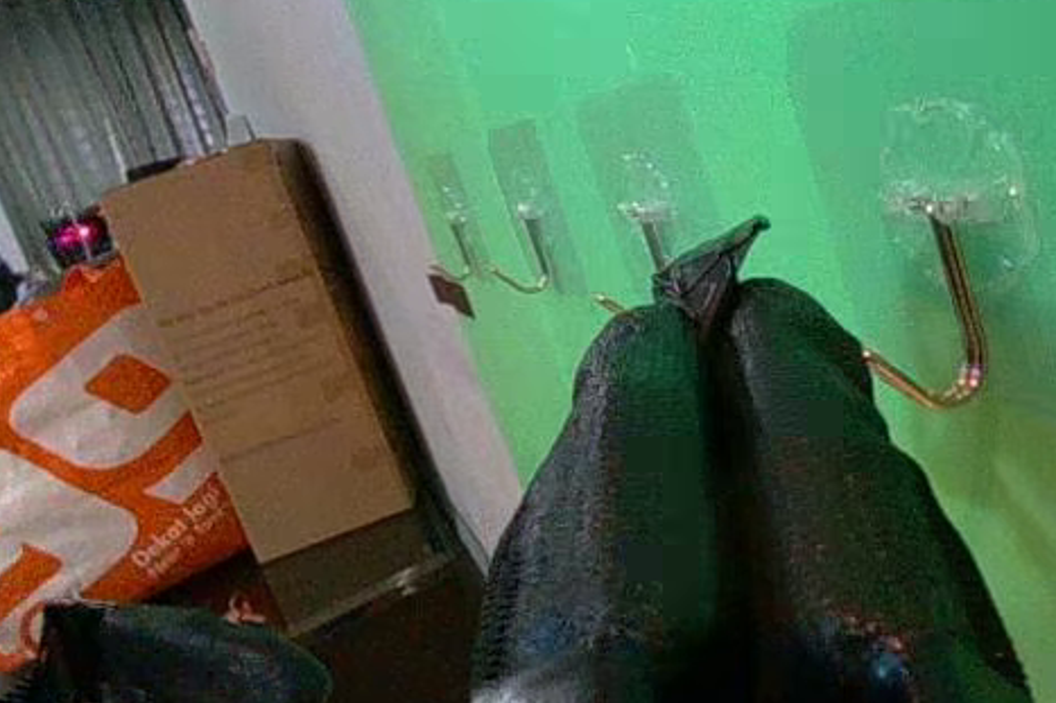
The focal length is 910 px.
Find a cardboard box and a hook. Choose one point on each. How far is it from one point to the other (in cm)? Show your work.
Cardboard box: at (227, 238), depth ≈ 86.8 cm
Hook: at (966, 389), depth ≈ 12.0 cm
Gap in the image plane ≈ 42.8 cm
Depth gap = 86.8 - 12.0 = 74.8 cm
Total distance = √(gap in the image plane² + depth gap²) = √(42.8² + 74.8²) = 86.2 cm
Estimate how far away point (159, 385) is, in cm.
88.4
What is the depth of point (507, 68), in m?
0.26
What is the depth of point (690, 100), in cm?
16.9
